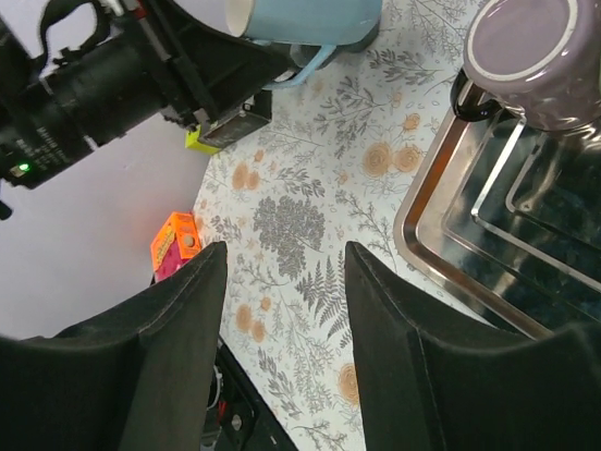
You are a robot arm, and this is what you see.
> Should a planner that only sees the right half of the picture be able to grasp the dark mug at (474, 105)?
yes
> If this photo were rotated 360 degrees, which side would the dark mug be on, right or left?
right
